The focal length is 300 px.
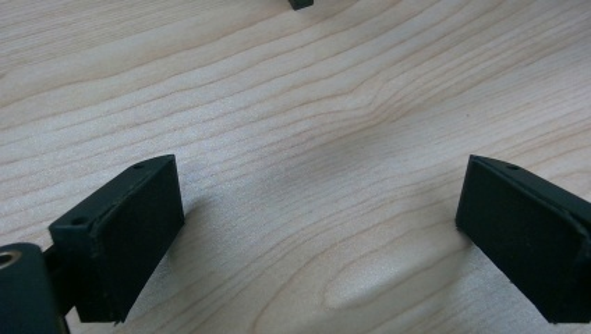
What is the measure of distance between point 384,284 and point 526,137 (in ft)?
0.254

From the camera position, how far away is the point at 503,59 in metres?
0.126

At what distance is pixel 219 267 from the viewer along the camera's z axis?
3.56 inches

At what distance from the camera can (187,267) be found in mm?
90

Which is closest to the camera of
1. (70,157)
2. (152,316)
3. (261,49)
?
(152,316)

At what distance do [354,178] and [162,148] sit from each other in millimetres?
68

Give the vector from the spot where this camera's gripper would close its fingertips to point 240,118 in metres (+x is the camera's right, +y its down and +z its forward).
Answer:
(-0.031, -0.024, 0.000)

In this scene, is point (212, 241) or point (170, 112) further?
point (170, 112)

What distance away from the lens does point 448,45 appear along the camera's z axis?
12.9cm

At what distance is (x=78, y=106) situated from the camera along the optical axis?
0.114 metres

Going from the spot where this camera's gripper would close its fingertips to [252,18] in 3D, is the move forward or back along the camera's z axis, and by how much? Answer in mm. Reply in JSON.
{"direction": "forward", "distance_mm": 22}

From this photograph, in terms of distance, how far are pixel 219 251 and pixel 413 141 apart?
76mm

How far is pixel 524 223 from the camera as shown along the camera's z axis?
0.210 feet

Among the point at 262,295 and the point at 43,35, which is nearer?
the point at 262,295

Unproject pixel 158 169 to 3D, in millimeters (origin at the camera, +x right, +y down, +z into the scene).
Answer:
(-33, 1, 73)

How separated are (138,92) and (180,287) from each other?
7.6 centimetres

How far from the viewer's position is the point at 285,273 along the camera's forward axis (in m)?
0.090

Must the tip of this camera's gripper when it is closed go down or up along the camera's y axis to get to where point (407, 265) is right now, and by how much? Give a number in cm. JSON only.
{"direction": "down", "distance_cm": 2.3}

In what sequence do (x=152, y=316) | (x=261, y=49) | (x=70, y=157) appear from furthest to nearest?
(x=261, y=49), (x=70, y=157), (x=152, y=316)

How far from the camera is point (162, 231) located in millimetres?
75

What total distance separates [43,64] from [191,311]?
0.385ft

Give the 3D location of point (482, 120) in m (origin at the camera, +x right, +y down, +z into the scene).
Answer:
(0.071, -0.017, 0.113)

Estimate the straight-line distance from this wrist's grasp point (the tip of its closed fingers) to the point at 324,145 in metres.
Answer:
0.015

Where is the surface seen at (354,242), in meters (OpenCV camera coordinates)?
(0.019, 0.024, 0.094)

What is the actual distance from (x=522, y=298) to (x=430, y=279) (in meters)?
0.026

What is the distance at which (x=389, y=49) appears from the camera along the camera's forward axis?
0.128 meters

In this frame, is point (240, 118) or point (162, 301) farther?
point (240, 118)
